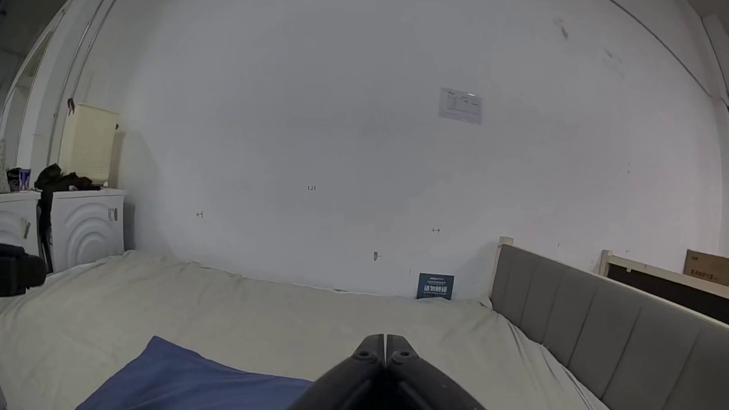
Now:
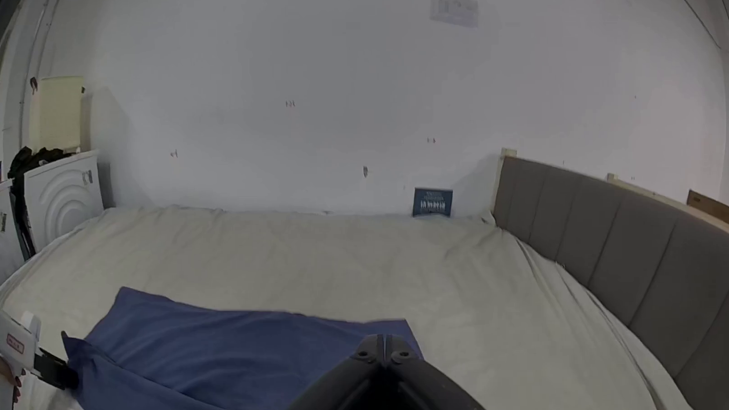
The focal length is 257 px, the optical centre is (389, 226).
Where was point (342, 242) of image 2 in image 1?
[353, 321]
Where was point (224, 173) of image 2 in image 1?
[245, 242]
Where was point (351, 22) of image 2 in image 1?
[370, 118]
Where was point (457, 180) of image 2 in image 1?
[459, 266]
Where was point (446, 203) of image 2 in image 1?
[447, 287]
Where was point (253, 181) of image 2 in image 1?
[272, 254]
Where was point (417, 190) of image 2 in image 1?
[421, 275]
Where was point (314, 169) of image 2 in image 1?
[329, 250]
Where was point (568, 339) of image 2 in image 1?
out of view
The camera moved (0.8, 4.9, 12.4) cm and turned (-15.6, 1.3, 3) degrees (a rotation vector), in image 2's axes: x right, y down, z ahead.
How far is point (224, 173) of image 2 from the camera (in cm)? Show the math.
In image 1: (245, 242)
Lens distortion: too large to triangulate
Depth by eye ≈ 101.9 cm
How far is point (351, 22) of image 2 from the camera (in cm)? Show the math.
In image 1: (370, 118)
Lens distortion: too large to triangulate
Depth by eye ≈ 85.2 cm
